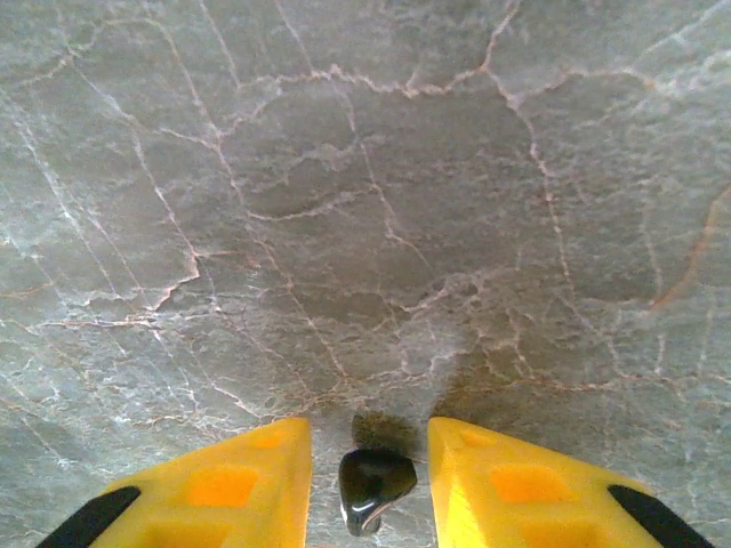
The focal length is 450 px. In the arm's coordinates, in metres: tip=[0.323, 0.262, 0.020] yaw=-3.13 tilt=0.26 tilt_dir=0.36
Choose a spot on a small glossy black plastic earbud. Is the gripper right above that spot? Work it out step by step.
Small glossy black plastic earbud: at (372, 485)
Going straight down, the gripper lands at: (373, 431)
Error right in the image ≈ 0.002 m
Error up in the image ≈ -0.008 m
Image right, in the arm's axes = (cos(yaw), sin(yaw)) = (cos(-3.13), sin(-3.13)) = (-1.000, -0.012)
Image up, in the arm's axes = (-sin(yaw), cos(yaw)) = (0.012, -1.000)
Move = error right · image right + error up · image up = 0.002 · (-1.000, -0.012) + (-0.008) · (0.012, -1.000) = (-0.002, 0.008) m
Target = tip + move = (0.323, 0.262) + (-0.002, 0.008) = (0.321, 0.270) m
Distance to move = √((-0.002)² + 0.008²) = 0.008 m
Lined up (within 0.02 m)? 0.008 < 0.02, so yes
